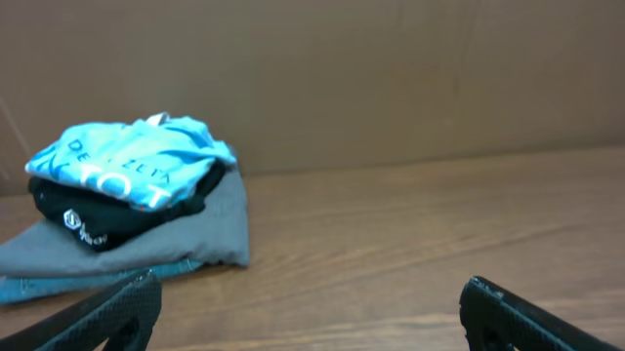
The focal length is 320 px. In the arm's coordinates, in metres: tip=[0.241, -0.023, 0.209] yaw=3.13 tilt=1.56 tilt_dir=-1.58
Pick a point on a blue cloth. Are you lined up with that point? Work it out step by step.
Blue cloth: at (20, 289)
Spot straight below the gripper: below the picture
Gap right in the picture: about -0.333 m
Gap up in the picture: about 0.189 m
Picture right, in the arm's axes = (cos(yaw), sin(yaw)) = (cos(3.13), sin(3.13)) = (-1.000, 0.012)
Picture up, in the arm's axes = (-sin(yaw), cos(yaw)) = (-0.012, -1.000)
Move = gap right * picture right + gap up * picture up = -0.333 * (-1.000, 0.012) + 0.189 * (-0.012, -1.000) = (0.331, -0.193) m
Goal = tip + move = (0.241, -0.023) + (0.331, -0.193) = (0.572, -0.216) m
Length of the move = sqrt(0.331^2 + (-0.193)^2) = 0.383 m
Lined up (within 0.02 m)? 0.383 >= 0.02, so no
